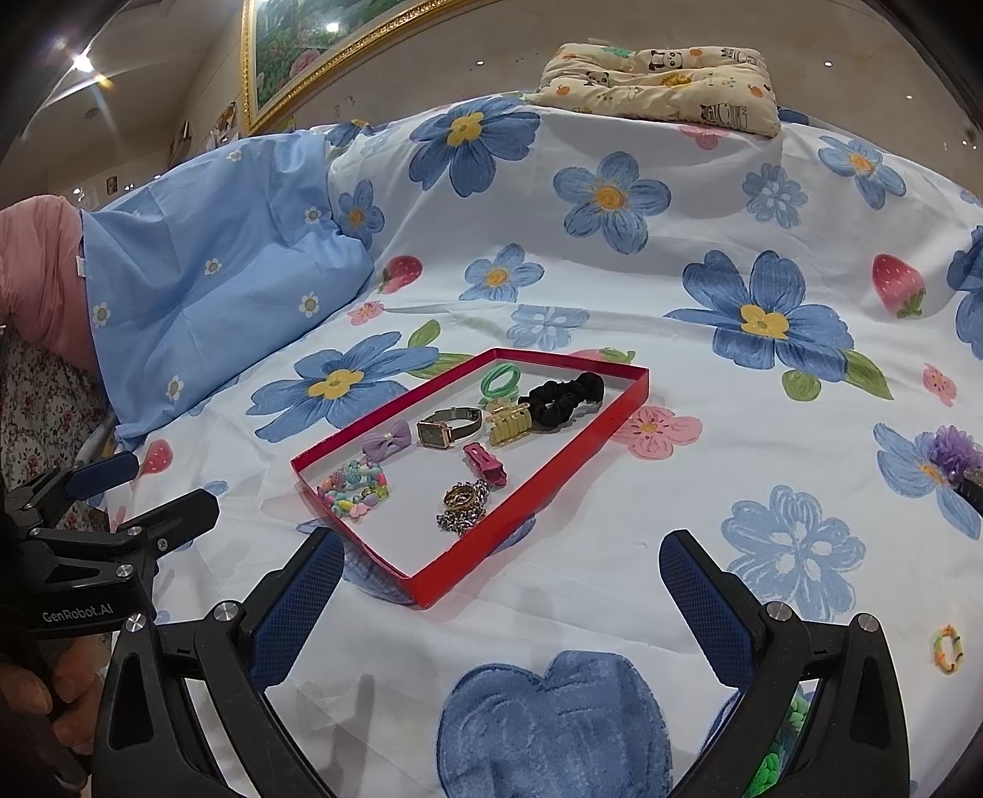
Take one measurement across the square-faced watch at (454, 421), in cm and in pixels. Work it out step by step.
Physical size ≈ 6.8 cm
Opposite edges: (419, 442), (478, 409)
Apparent size = √((478 - 419)² + (442 - 409)²) = 68 px
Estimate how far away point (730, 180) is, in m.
0.411
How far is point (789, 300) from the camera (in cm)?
41.5
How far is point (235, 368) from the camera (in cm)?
56.7
